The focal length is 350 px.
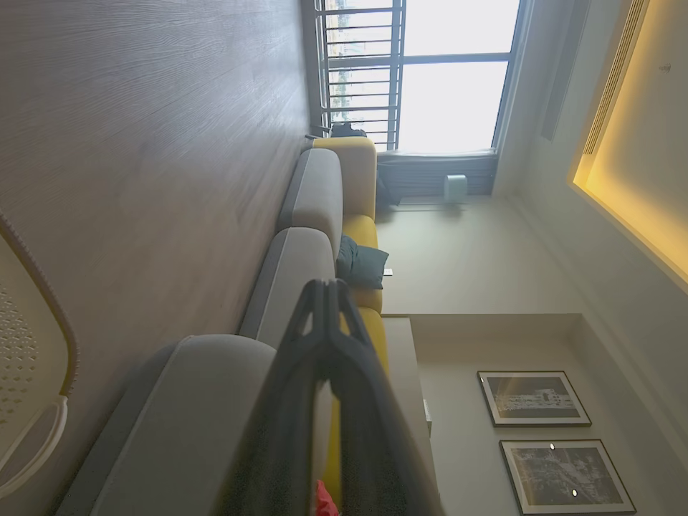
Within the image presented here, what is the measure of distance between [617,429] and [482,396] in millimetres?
866

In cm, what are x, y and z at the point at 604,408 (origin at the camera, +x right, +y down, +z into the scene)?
(175.6, 101.5, 237.0)

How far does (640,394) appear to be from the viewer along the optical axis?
6.954 ft

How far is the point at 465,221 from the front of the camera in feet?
11.20

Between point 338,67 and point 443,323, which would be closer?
point 443,323

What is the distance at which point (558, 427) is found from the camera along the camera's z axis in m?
2.26

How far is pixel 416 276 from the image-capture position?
2.78 metres

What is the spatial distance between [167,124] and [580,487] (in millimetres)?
2658

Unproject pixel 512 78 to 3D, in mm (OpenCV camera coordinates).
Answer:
(1608, -1723, 3304)

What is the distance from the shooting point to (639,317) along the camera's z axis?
2.40 metres

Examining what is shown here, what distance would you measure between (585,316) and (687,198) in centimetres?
100.6

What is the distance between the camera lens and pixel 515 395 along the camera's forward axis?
95.19 inches

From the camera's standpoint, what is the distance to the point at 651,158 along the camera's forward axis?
8.229 feet

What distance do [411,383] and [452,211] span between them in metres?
2.04

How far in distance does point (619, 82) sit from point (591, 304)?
1.79 m

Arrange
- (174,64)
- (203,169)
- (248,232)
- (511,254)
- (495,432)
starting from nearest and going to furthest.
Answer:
(174,64), (203,169), (248,232), (495,432), (511,254)

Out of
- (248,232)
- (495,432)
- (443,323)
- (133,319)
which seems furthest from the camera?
(443,323)

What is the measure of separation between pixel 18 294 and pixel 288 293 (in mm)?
1046

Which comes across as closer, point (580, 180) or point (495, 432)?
point (495, 432)

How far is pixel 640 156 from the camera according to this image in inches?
102.10

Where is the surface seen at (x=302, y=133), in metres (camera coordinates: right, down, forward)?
(-0.333, -0.981, 2.727)

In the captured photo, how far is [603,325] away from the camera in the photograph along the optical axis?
250.1cm

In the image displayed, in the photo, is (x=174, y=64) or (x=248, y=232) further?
(x=248, y=232)
